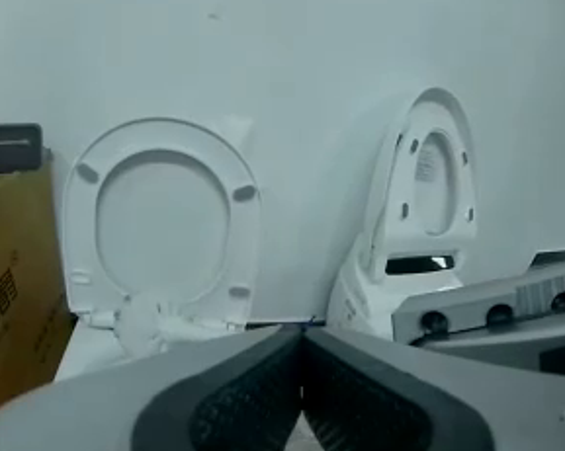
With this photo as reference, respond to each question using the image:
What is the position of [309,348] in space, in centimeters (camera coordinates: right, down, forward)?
(0.9, 4.4, 10.3)

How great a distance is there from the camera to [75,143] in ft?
2.188

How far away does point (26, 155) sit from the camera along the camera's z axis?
513 mm

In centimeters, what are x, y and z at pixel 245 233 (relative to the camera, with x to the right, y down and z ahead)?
(-6.7, 1.5, 53.2)

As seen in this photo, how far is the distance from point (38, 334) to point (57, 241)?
0.272 metres

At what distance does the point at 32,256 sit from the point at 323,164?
2.717ft

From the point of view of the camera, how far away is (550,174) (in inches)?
44.87

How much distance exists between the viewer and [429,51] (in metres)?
0.754

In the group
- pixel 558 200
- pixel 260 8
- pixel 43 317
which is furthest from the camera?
pixel 558 200

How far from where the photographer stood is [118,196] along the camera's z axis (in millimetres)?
471

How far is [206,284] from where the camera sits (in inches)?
22.10

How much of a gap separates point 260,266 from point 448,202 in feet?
2.094

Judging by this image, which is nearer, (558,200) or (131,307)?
(131,307)

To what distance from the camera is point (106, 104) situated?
643 millimetres

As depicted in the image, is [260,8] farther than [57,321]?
No

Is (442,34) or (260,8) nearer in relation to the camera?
(260,8)

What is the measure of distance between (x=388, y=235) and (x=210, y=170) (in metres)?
0.465

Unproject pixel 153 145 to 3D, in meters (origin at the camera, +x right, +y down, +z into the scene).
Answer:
(-0.210, -0.126, 0.445)

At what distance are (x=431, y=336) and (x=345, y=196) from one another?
814mm

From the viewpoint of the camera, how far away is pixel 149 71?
63.1 centimetres

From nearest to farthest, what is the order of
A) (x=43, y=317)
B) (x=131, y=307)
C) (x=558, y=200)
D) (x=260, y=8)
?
1. (x=131, y=307)
2. (x=260, y=8)
3. (x=43, y=317)
4. (x=558, y=200)

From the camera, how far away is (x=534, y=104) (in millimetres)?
931

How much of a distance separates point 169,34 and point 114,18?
0.143 m
